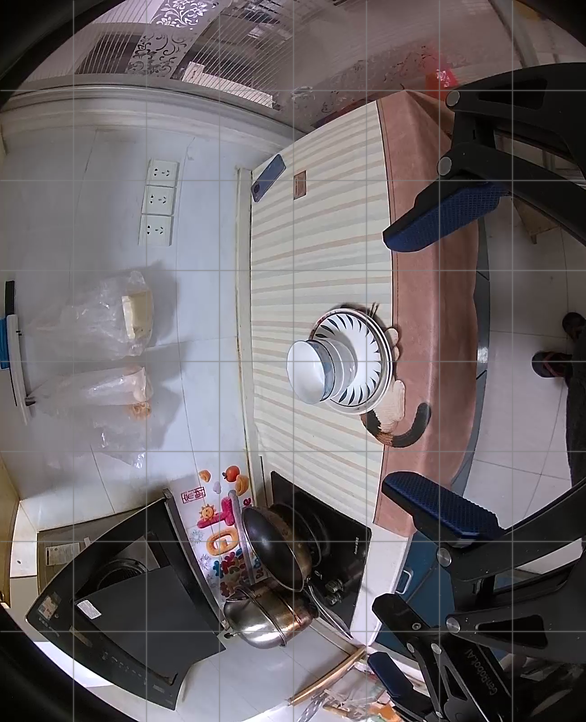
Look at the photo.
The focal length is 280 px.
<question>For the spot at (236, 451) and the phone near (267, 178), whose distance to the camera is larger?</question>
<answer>spot at (236, 451)</answer>
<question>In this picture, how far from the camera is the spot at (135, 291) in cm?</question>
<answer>54.1</answer>
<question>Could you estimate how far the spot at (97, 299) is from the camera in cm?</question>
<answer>47.0</answer>
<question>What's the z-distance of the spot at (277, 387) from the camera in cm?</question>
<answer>79.8</answer>
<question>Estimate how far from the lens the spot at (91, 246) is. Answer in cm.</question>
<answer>49.7</answer>
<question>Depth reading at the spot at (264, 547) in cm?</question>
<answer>80.0</answer>
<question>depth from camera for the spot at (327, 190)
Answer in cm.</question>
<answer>55.5</answer>
